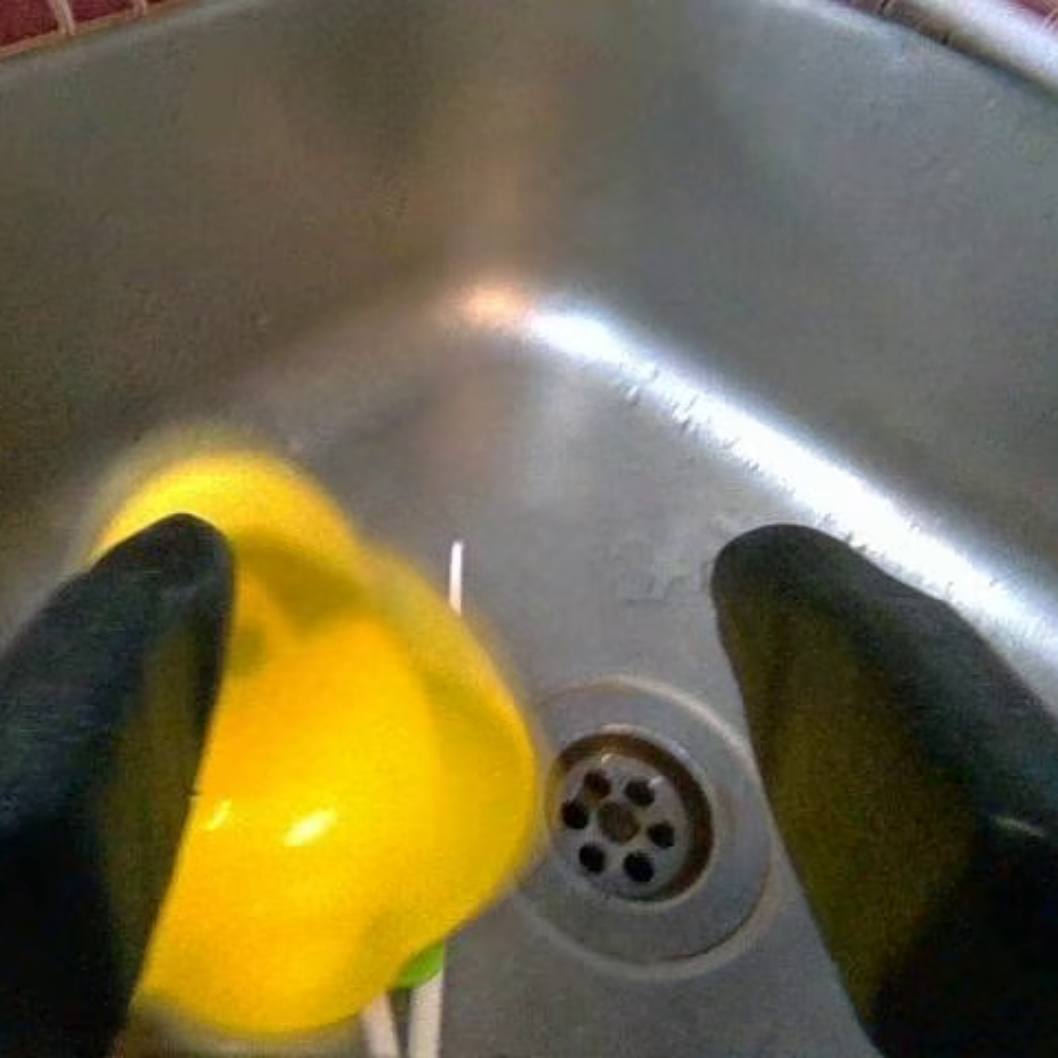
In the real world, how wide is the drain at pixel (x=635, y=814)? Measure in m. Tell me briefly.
The estimated width of the drain at pixel (x=635, y=814) is 0.046 metres.
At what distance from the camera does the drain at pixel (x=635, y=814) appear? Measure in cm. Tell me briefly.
From the lens, the drain at pixel (x=635, y=814) is about 26.2 centimetres away.
